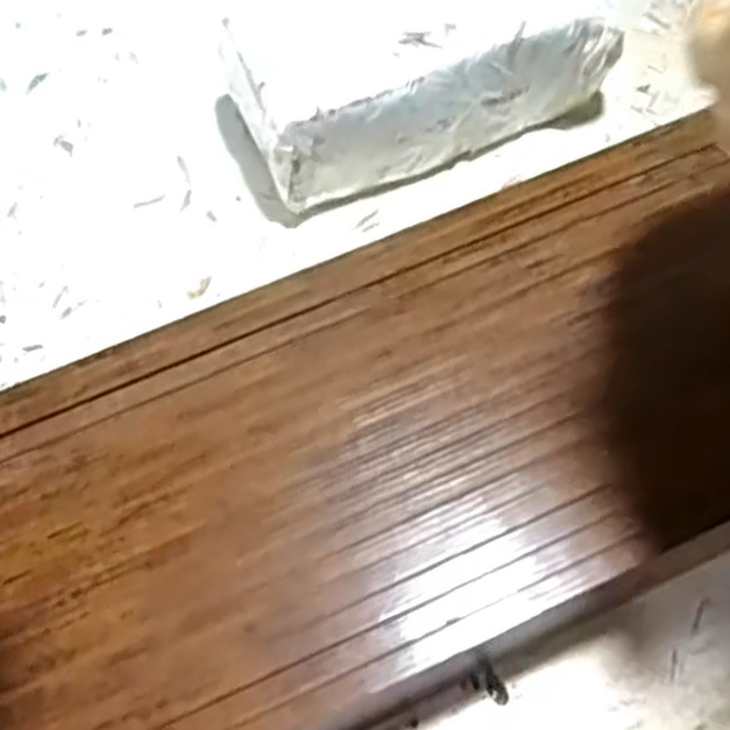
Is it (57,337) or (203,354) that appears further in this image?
(57,337)

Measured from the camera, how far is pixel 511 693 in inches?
19.04

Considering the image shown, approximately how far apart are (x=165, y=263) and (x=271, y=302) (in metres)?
0.15

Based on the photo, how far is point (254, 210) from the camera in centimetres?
63.6

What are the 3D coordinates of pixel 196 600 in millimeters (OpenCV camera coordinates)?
(-76, 105, 425)

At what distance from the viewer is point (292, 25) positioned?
1.901ft

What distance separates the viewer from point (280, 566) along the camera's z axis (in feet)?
1.41

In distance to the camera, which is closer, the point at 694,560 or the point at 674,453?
the point at 674,453

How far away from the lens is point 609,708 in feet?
1.56

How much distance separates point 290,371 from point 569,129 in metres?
0.31

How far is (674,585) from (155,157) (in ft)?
1.45

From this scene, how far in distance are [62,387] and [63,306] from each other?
14.1 centimetres

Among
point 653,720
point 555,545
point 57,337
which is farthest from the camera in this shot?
point 57,337

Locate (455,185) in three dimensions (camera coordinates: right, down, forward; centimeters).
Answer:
(6.3, -12.5, 63.8)

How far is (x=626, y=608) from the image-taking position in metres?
0.50

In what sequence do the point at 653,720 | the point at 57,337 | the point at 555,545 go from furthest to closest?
the point at 57,337
the point at 653,720
the point at 555,545

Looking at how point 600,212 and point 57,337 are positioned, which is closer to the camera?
point 600,212

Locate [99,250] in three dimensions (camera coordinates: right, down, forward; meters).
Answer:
(-0.181, -0.078, 0.628)

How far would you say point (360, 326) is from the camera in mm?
488

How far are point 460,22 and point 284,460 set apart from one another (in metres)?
0.29

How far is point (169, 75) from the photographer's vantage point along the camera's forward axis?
705mm

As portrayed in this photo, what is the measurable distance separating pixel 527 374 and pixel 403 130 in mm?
197

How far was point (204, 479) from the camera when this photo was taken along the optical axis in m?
0.45
